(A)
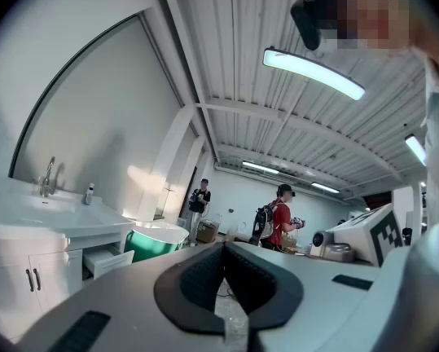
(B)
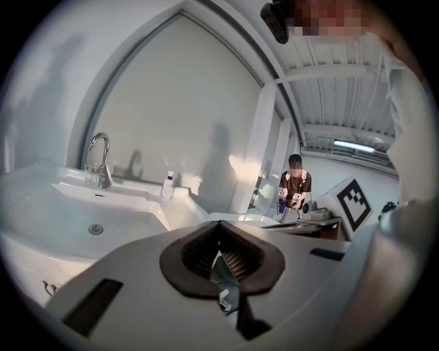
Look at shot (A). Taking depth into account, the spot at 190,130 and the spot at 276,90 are 1.85 m apart.
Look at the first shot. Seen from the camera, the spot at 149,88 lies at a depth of 1.21 m.
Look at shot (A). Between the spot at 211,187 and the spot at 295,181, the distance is 2.88 m.
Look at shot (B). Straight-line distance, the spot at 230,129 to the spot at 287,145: 1.51 m.
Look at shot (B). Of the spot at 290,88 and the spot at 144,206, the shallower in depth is the spot at 144,206.
